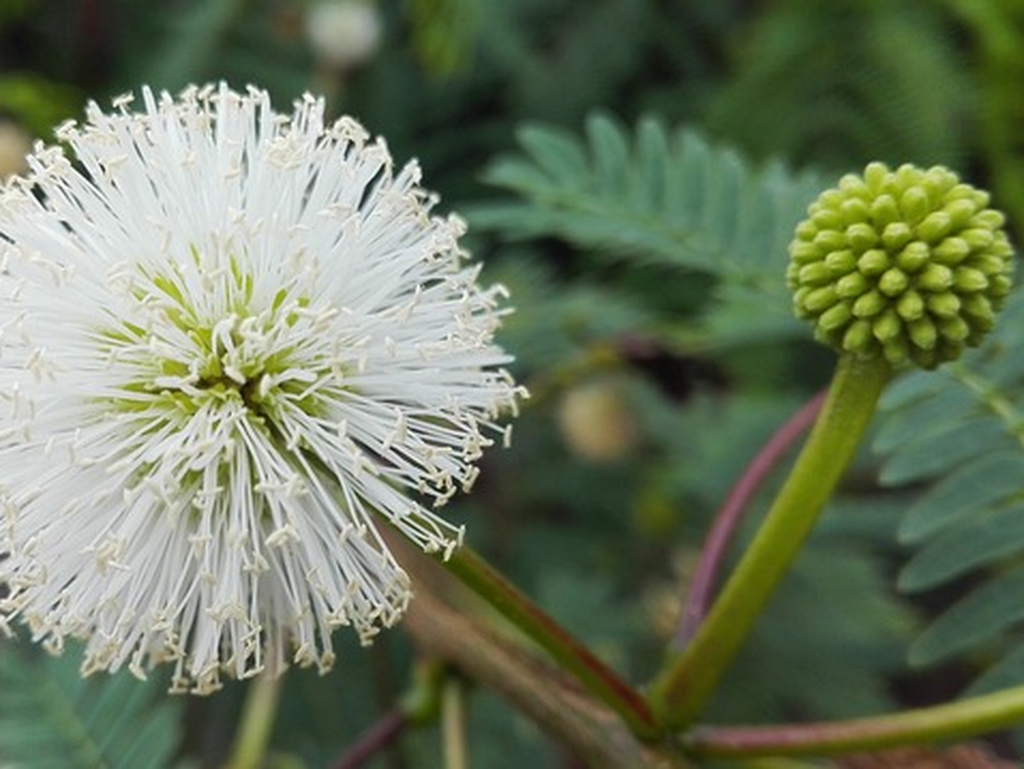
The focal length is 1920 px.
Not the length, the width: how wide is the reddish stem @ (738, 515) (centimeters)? 0.1 centimeters
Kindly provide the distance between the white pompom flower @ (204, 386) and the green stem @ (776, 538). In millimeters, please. 23 millimeters
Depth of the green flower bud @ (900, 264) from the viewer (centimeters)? 7.2 centimeters
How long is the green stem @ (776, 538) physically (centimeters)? 1.6 centimeters
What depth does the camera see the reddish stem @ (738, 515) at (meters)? 0.085 meters
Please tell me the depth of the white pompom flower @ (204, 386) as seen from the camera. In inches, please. 2.9 inches
